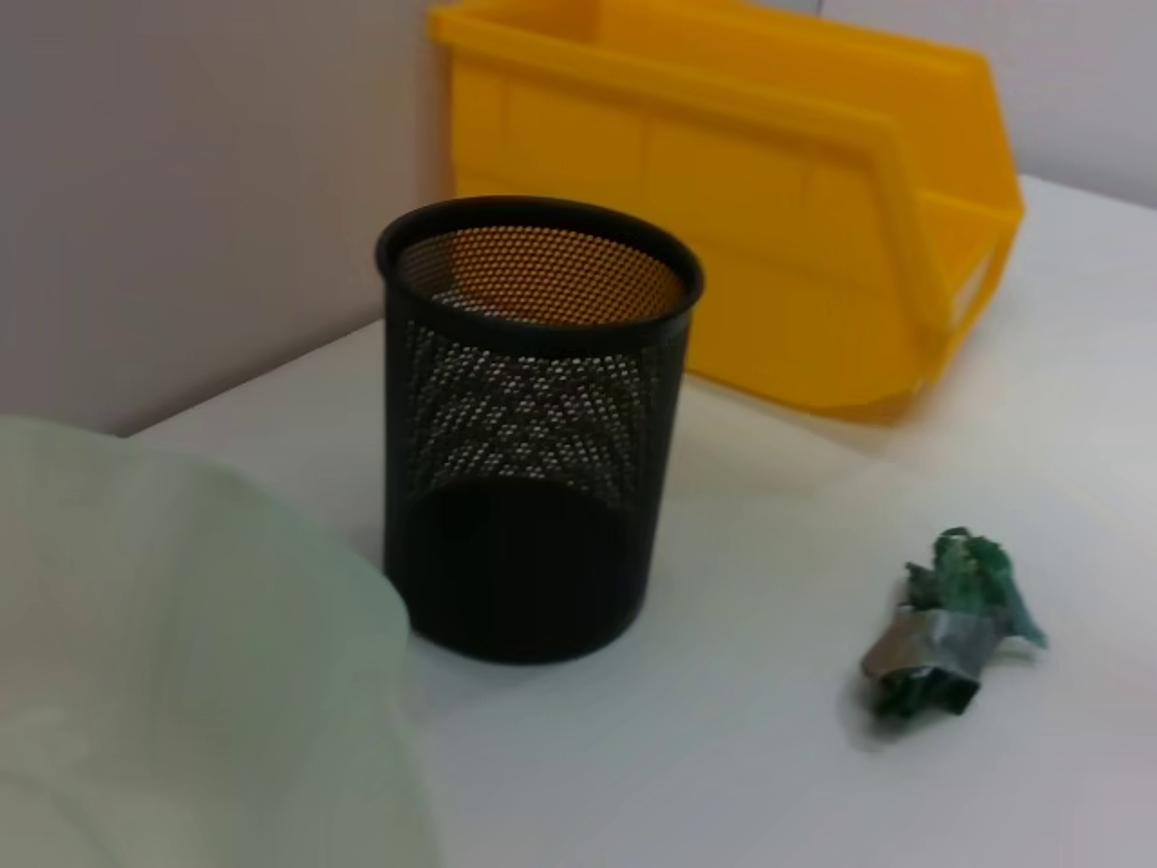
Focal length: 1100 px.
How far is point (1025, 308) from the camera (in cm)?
53.9
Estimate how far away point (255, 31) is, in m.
0.353
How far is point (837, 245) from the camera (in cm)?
38.2
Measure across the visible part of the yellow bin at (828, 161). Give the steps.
Actual size ≈ 23.6 cm
Edge pixels: (452, 133), (1006, 257)
Size in pixels = sqrt((1006 - 452)^2 + (257 - 133)^2) = 568 px
